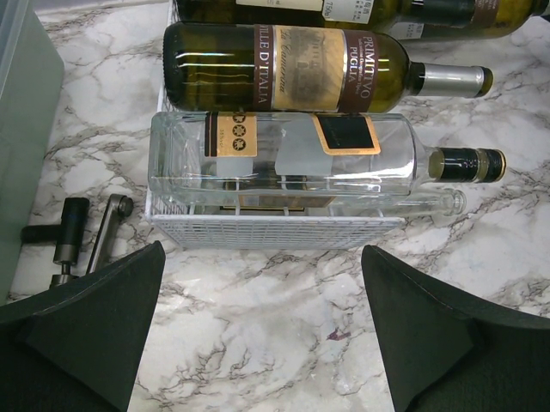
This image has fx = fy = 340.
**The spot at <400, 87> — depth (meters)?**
around 0.29 meters

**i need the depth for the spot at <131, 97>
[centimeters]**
around 44 centimeters

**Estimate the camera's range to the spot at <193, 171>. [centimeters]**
around 24 centimeters

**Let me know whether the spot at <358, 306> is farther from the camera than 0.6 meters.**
no

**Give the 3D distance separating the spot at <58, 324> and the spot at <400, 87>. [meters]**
around 0.30 meters

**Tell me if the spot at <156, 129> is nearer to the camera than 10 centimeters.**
no

